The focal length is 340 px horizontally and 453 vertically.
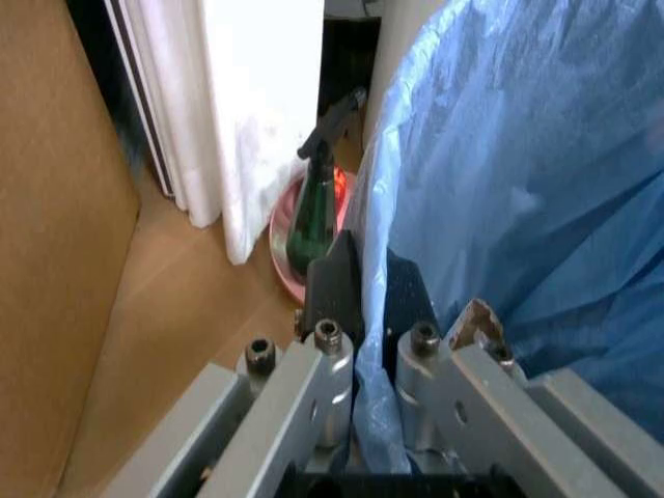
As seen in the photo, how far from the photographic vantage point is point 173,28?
0.339 m

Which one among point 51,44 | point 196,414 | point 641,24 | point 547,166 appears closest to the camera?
point 196,414

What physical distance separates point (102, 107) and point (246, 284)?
254 mm

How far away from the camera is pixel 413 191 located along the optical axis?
0.629 feet

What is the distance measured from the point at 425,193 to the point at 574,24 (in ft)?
0.283

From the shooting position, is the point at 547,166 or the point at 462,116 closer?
the point at 462,116

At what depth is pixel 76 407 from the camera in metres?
0.396

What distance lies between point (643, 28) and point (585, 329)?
13.1 centimetres

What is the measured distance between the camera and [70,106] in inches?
14.15

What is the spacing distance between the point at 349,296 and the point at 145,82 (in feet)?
1.348

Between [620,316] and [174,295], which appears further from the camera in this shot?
[174,295]

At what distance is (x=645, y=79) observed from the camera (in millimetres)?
150

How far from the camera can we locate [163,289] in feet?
1.632

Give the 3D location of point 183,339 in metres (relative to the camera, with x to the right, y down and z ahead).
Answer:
(-0.204, 0.094, 0.473)

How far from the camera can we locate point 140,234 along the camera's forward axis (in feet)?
1.725

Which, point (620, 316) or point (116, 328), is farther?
point (116, 328)

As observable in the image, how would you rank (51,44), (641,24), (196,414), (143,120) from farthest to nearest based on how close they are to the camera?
(143,120)
(51,44)
(641,24)
(196,414)

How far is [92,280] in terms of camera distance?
0.417 m

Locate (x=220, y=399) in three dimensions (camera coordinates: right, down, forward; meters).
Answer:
(-0.024, 0.025, 0.075)

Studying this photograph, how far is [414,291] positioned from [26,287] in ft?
1.238

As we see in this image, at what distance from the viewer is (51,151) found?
0.337 m

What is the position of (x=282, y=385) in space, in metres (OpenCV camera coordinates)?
(-0.010, 0.022, 0.074)

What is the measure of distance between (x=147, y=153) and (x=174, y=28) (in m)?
0.295
